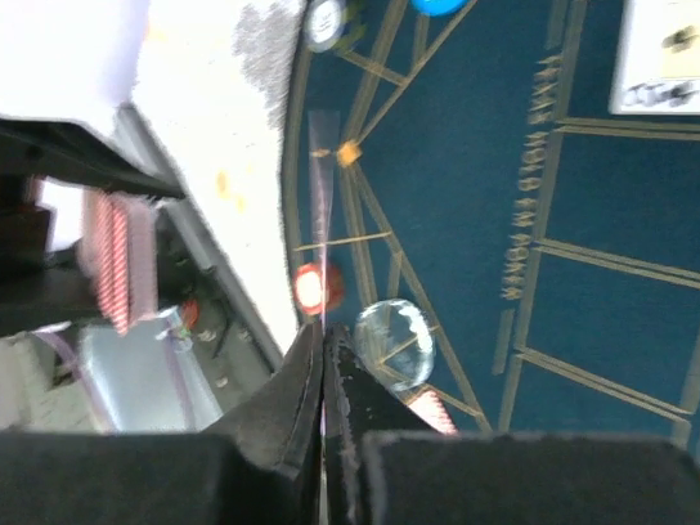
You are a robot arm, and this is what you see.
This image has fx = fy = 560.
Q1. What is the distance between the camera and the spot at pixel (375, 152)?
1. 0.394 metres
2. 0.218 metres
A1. 1. 0.394 metres

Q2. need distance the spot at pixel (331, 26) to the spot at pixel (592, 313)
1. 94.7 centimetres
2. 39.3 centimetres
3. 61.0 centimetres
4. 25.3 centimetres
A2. 4. 25.3 centimetres

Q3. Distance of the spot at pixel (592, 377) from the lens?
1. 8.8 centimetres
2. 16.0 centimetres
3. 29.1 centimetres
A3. 3. 29.1 centimetres

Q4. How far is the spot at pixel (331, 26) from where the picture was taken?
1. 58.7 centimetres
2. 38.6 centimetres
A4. 2. 38.6 centimetres

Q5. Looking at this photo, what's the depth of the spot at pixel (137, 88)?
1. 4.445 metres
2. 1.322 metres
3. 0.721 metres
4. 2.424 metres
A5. 3. 0.721 metres

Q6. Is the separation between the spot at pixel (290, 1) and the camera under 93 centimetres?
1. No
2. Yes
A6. 2. Yes

